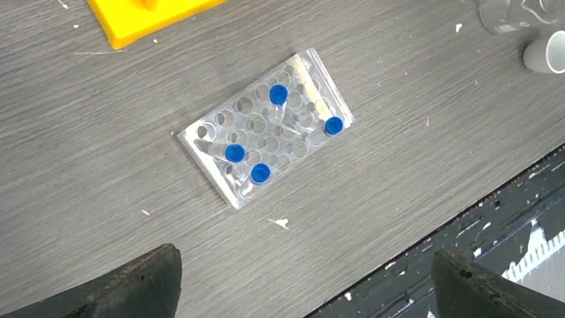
1. In what sideways direction, relative to this photo, does the blue cap at (279, 94) have to be moved to line up with the gripper?
right
2. Toward which side of the frame must the white cup be moved to get to the blue cap at (279, 94)? Say left or right.
left
3. does moving the white cup to the blue cap at (279, 94) mean bringing it closer to the camera or farther from the camera?
closer
